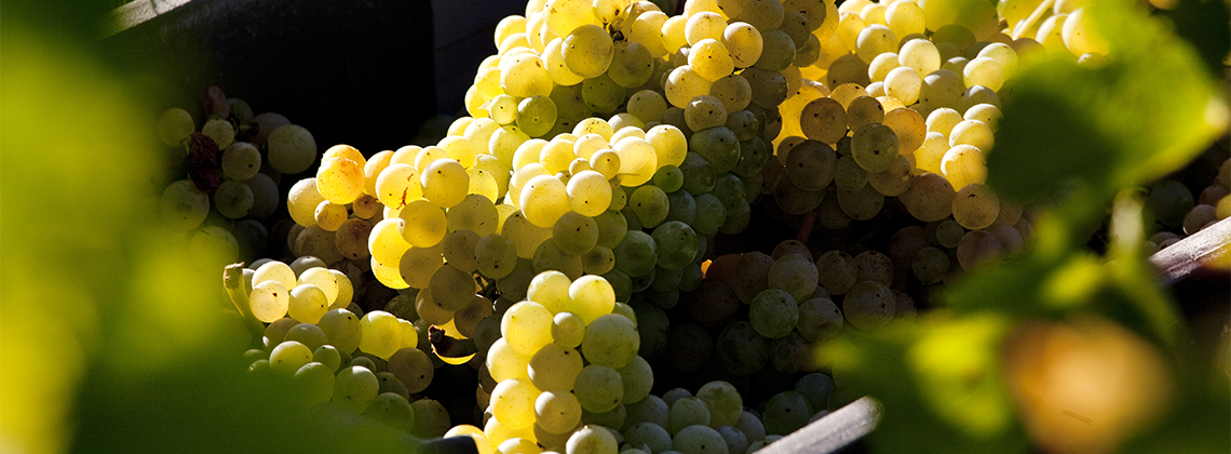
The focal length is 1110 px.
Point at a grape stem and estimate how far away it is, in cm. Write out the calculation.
Pixel: (242, 298)
Edges: (228, 265), (260, 343)
Span in pixels = sqrt((260 - 228)**2 + (343 - 265)**2) = 84 px
Real span ~ 2.5 cm
Depth = focal length * real span / span in pixels = 1110 * 2.5 / 84 = 33.0 cm
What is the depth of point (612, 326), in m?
0.295
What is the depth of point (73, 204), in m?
0.117
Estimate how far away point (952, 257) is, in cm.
39.5
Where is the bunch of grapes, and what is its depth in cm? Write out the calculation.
Pixel: (335, 346)
Edges: (229, 271), (448, 425)
Span in pixels = sqrt((448 - 229)**2 + (425 - 271)**2) = 268 px
Real span ~ 8.2 cm
Depth = focal length * real span / span in pixels = 1110 * 8.2 / 268 = 34.0 cm
